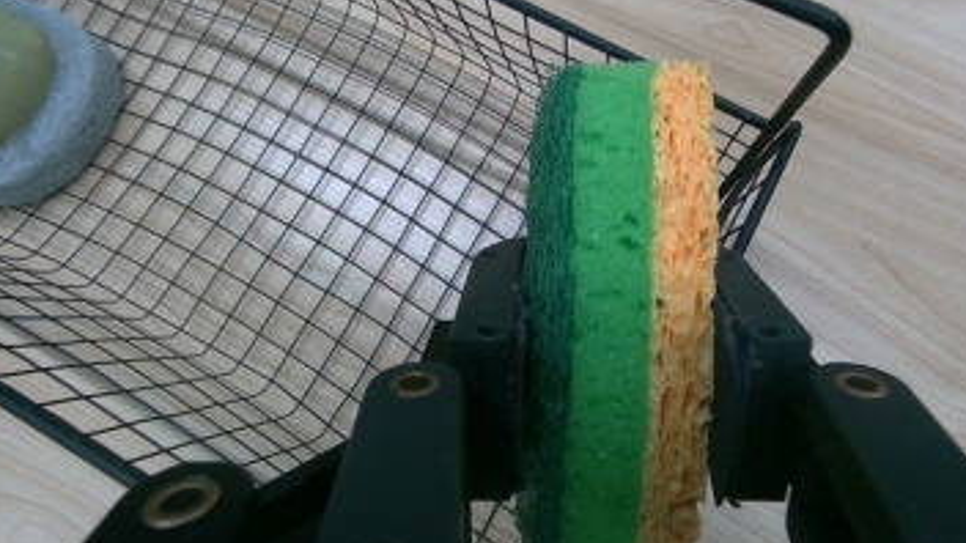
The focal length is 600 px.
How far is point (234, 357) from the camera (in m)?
0.211
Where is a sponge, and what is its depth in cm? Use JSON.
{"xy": [34, 149], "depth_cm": 21.3}
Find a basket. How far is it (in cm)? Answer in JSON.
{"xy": [237, 270], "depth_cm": 22.1}
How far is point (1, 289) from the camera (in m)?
0.219
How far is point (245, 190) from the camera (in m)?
0.229
